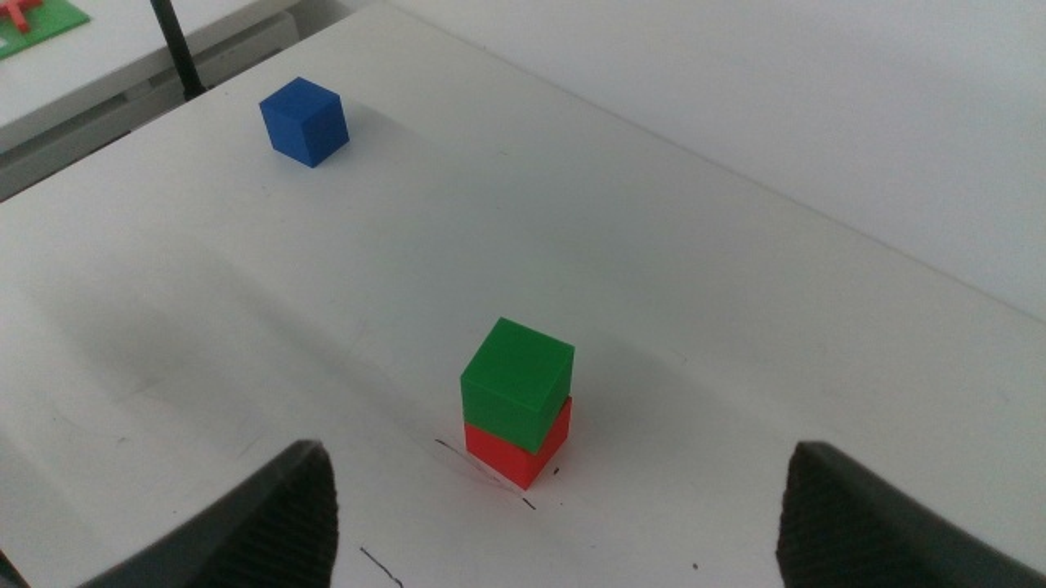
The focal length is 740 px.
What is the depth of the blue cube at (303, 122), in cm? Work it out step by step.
Real size ~ 7.8 cm
Edge pixels: (271, 144), (339, 99)
Size in the image = sqrt((339 - 271)**2 + (144 - 99)**2) = 82 px
Distance from the camera = focal length * real size / size in the image = 740 * 7.8 / 82 = 70.4 cm
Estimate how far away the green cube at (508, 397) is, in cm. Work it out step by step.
Real size ~ 6.8 cm
Edge pixels: (491, 434), (539, 333)
Size in the image = sqrt((539 - 491)**2 + (434 - 333)**2) = 112 px
Distance from the camera = focal length * real size / size in the image = 740 * 6.8 / 112 = 44.9 cm
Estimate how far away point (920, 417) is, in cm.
51.8
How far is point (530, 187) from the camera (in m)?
0.665
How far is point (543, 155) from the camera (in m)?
0.694
